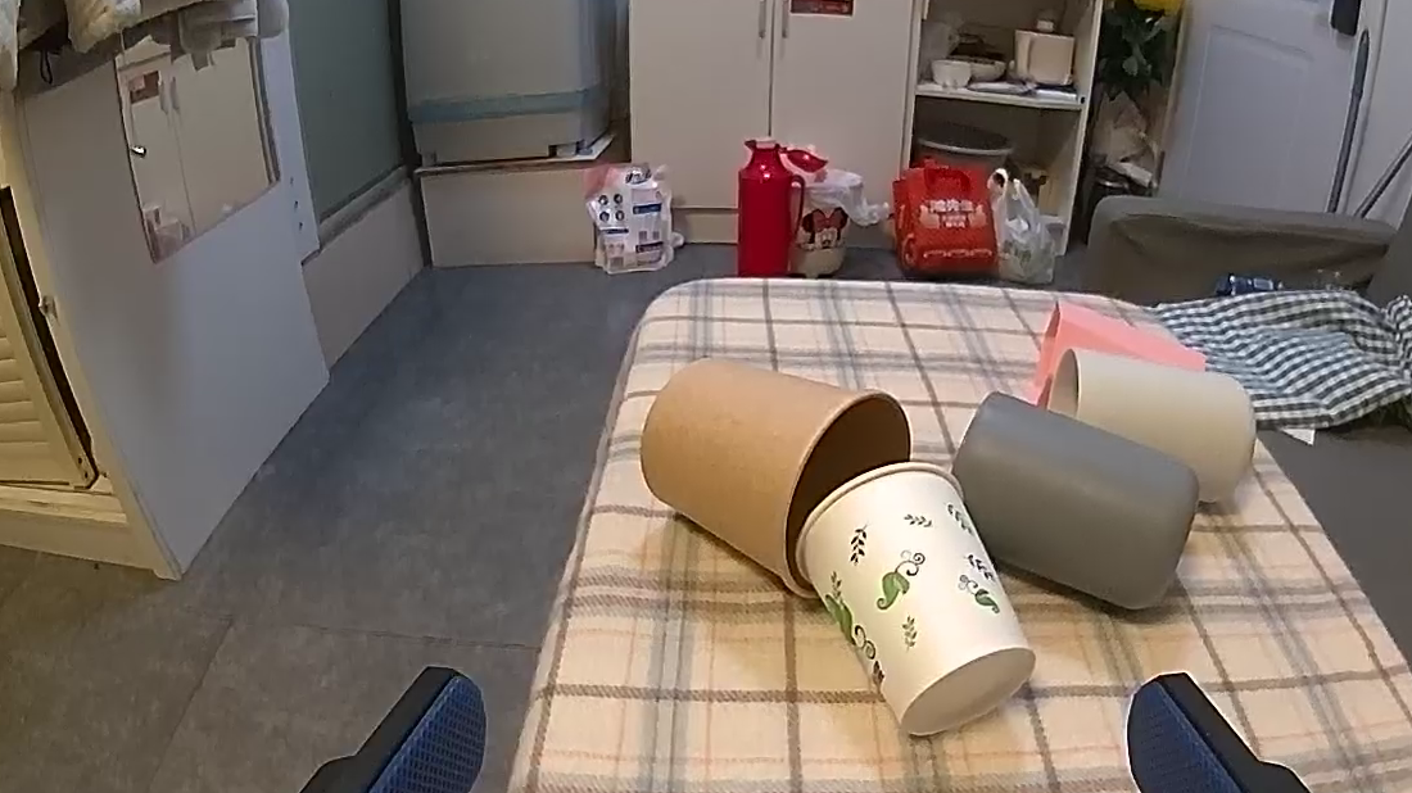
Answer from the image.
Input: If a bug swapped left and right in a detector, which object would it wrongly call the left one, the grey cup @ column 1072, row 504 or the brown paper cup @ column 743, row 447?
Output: the grey cup
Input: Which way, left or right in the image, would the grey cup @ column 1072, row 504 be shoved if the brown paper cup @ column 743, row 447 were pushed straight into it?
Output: right
